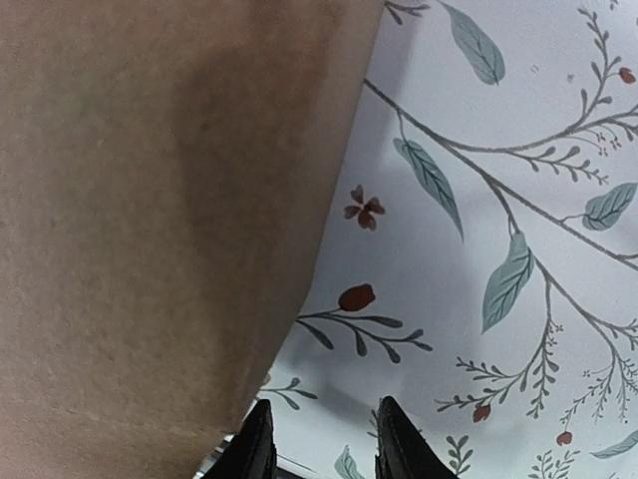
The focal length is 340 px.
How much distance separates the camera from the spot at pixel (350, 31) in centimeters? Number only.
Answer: 7.3
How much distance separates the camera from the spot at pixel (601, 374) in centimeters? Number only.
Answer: 8.4
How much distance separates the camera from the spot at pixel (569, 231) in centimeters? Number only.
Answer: 7.9
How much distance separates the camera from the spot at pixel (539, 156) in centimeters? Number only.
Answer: 7.7
